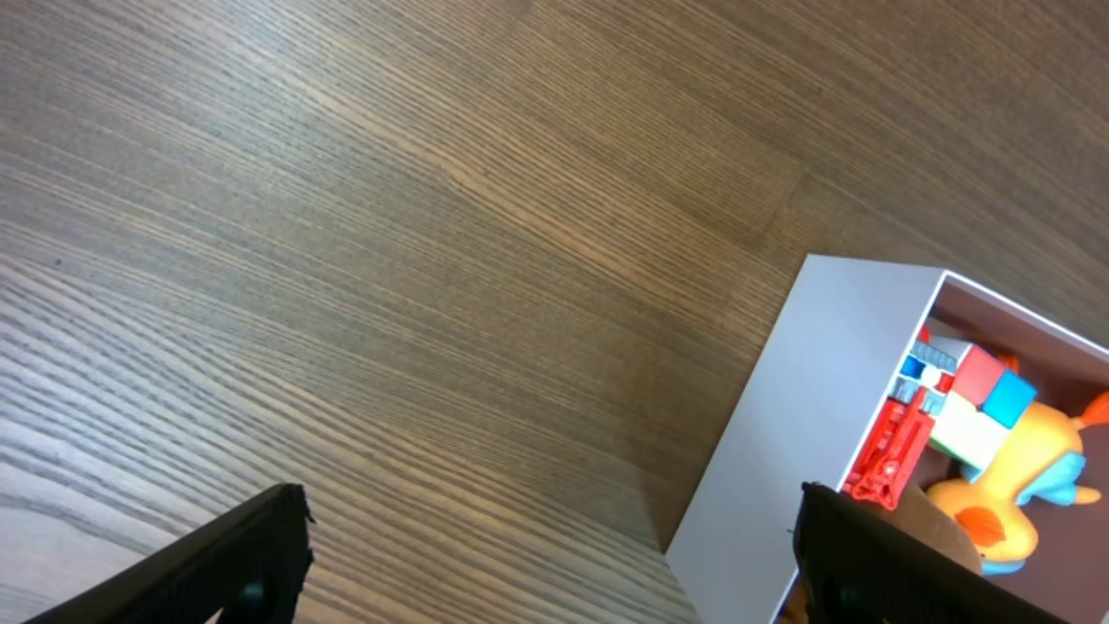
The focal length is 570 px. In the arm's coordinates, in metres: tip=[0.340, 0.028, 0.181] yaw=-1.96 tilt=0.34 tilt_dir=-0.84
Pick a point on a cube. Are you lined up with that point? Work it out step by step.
Cube: at (1011, 397)
Going straight down, the gripper lands at: (495, 325)
Gap right in the image: about 0.254 m
Gap up in the image: about -0.033 m
Image right, in the arm's axes = (cos(yaw), sin(yaw)) = (cos(-1.96), sin(-1.96)) = (-0.379, -0.925)
Image up, in the arm's axes = (-sin(yaw), cos(yaw)) = (0.925, -0.379)
Move = gap right * image right + gap up * image up = 0.254 * (-0.379, -0.925) + (-0.033) * (0.925, -0.379) = (-0.127, -0.222) m
Target = tip + move = (0.340, 0.028) + (-0.127, -0.222) = (0.213, -0.194) m
Length of the move = sqrt((-0.127)^2 + (-0.222)^2) = 0.256 m
Lined up (within 0.02 m)? 0.256 >= 0.02, so no
